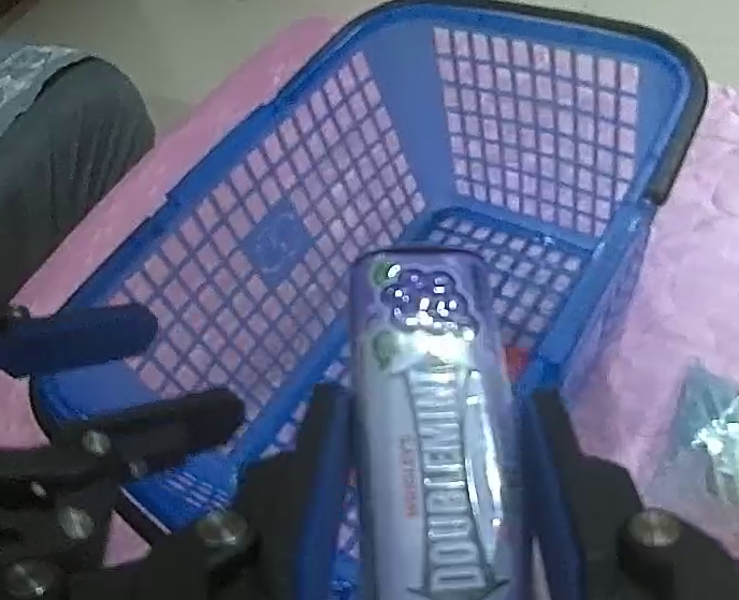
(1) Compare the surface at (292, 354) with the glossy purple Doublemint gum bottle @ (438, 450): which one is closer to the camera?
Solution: the glossy purple Doublemint gum bottle @ (438, 450)
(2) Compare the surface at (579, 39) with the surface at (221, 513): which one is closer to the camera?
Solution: the surface at (221, 513)
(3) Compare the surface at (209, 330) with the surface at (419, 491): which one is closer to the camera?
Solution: the surface at (419, 491)
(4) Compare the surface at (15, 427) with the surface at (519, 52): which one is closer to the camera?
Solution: the surface at (519, 52)
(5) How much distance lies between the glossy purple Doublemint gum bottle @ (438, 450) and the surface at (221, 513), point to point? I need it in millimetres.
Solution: 40 millimetres
